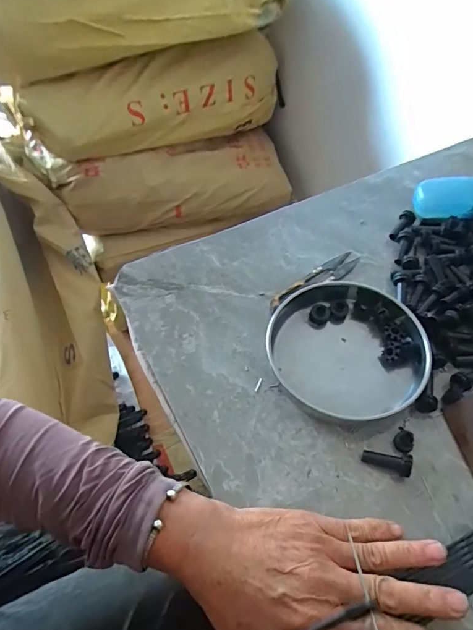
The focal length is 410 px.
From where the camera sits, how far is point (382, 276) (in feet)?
1.460

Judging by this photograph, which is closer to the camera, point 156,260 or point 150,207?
point 156,260

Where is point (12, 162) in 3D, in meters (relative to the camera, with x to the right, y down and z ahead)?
(-0.529, -0.355, 1.077)

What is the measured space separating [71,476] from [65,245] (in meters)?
0.920

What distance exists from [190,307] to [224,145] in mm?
888

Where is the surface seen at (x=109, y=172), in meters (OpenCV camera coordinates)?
(-0.301, -0.334, 1.068)

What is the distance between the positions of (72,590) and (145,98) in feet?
3.205

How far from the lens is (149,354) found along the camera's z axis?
15.67 inches

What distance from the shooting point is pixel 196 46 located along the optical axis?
3.239 feet

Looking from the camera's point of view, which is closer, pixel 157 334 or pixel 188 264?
pixel 157 334

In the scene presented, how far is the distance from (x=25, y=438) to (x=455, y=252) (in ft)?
1.448

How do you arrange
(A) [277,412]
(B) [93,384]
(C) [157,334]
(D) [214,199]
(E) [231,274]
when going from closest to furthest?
(A) [277,412], (C) [157,334], (E) [231,274], (B) [93,384], (D) [214,199]

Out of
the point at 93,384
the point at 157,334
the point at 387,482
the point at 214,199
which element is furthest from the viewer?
the point at 214,199

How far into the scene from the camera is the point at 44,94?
965 mm

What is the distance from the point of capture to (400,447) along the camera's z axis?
322 millimetres

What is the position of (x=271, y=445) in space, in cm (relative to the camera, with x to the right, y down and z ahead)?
(2.9, 10.9, 33.1)

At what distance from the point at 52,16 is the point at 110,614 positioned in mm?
1038

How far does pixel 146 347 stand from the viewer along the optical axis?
15.90 inches

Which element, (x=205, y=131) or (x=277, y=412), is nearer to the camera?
(x=277, y=412)

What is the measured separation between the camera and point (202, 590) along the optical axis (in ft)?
0.807

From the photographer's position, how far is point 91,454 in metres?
0.292

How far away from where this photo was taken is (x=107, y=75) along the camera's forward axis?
3.213ft

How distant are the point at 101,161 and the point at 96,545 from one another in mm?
987
